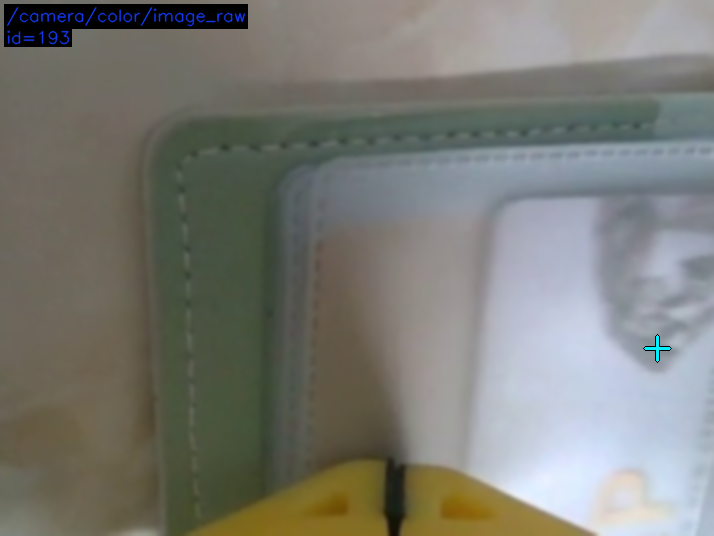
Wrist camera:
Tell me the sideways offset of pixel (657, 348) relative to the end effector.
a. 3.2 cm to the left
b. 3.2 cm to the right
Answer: b.
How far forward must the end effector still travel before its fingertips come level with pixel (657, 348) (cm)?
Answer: 1.5 cm
